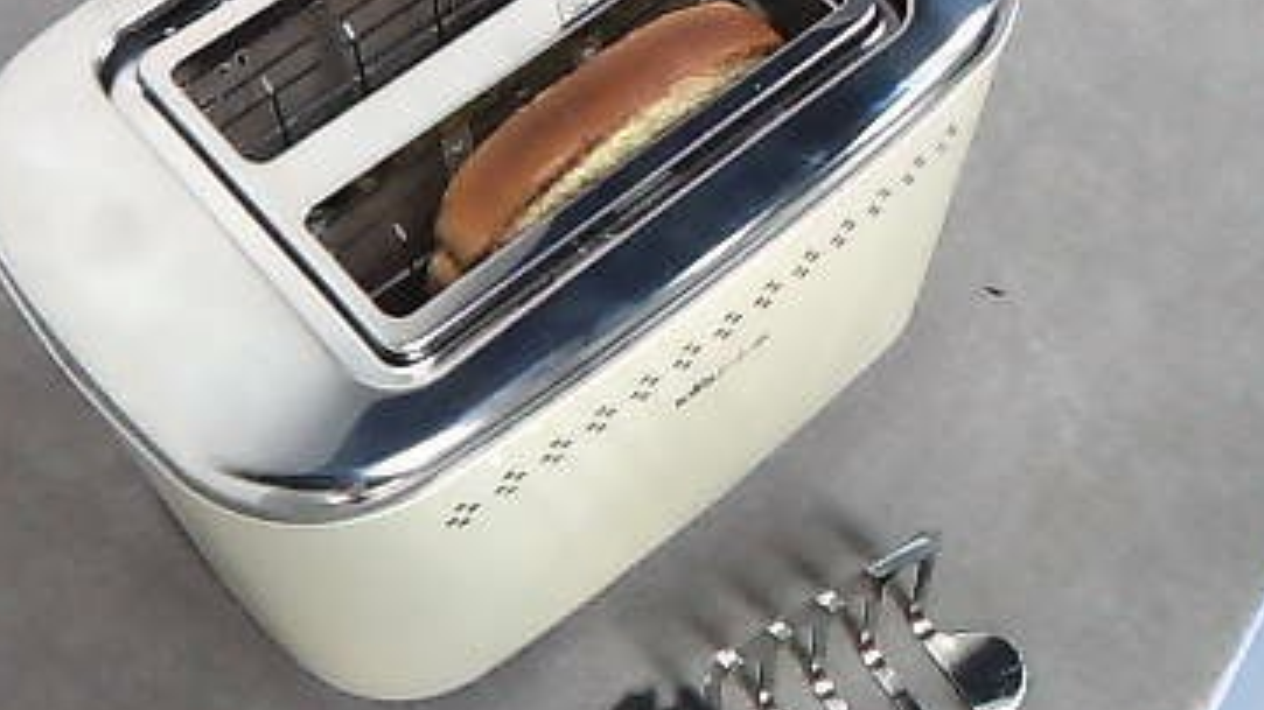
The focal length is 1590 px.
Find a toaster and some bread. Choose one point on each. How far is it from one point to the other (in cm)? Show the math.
Toaster: pixel (411, 470), depth ≈ 33.4 cm
Bread: pixel (589, 120), depth ≈ 35.4 cm
Offset in the image plane ≈ 8.6 cm
Depth offset = 35.4 − 33.4 = 2.0 cm
Total distance = √(offset in the image plane² + depth offset²) = √(8.6² + 2.0²) = 8.8 cm
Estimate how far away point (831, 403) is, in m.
0.541
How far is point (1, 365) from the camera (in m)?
0.538
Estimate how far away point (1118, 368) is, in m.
0.549
